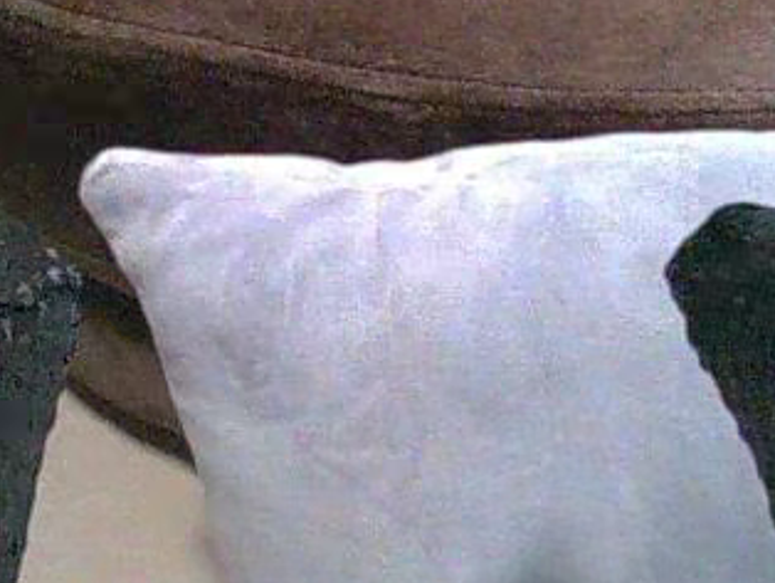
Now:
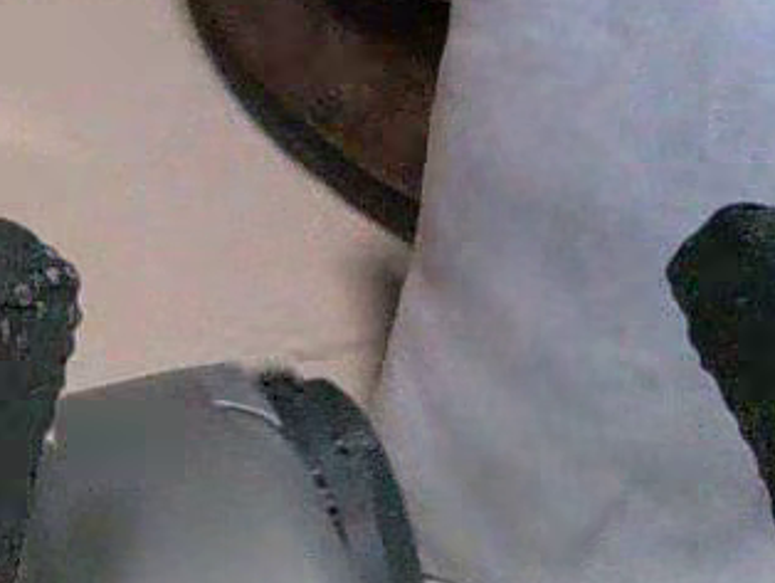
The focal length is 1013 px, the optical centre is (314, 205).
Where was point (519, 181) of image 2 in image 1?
out of view
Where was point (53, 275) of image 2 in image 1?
on the gripper
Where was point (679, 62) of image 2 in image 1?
[424, 573]
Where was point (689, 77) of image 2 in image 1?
out of view
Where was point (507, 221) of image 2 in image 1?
out of view
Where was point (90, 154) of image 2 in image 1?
out of view
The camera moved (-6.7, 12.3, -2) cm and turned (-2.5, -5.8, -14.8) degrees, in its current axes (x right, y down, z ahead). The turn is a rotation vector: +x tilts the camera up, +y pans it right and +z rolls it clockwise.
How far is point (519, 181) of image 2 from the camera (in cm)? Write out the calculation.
Match in image 1: out of view, so can't triangulate
Depth ≈ 30.2 cm
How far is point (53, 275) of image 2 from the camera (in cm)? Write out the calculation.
Match in image 1: it moves with the camera, so can't triangulate
Depth ≈ 9.6 cm
